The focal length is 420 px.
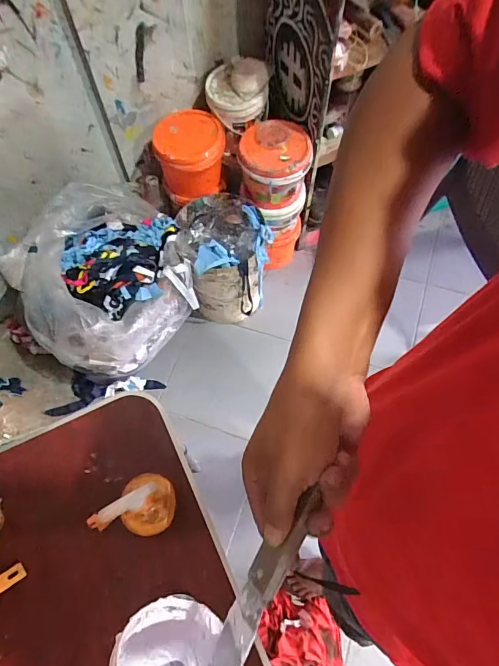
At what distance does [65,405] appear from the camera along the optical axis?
1.460 meters

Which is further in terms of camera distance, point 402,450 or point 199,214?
point 199,214

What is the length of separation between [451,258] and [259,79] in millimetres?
889

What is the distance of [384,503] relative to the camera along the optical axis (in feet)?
1.026

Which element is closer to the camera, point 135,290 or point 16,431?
point 135,290

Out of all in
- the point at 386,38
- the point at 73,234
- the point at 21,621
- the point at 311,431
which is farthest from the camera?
the point at 73,234

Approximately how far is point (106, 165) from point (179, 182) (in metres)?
0.315

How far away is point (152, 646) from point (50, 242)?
130.9 centimetres

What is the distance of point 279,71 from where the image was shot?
50.01 inches

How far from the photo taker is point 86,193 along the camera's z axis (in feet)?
4.488

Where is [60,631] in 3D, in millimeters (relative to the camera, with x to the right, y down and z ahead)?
(-296, 465, 609)

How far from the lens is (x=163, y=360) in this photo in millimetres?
1506

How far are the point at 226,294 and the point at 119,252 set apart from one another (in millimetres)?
367

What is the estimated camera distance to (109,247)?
51.71 inches

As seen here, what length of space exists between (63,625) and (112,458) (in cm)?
26.0

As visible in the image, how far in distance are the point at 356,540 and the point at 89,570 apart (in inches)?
19.90

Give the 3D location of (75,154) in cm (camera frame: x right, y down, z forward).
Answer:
(-59.6, -60.3, 142.2)

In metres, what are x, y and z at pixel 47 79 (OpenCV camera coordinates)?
(-0.584, -0.726, 1.214)

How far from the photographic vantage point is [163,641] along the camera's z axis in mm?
342

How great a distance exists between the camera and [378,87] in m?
0.298

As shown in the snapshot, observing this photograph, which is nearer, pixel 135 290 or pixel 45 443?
pixel 45 443

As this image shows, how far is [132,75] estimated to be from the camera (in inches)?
48.82

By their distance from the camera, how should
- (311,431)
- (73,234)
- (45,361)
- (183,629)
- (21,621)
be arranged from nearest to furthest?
(311,431)
(183,629)
(21,621)
(73,234)
(45,361)
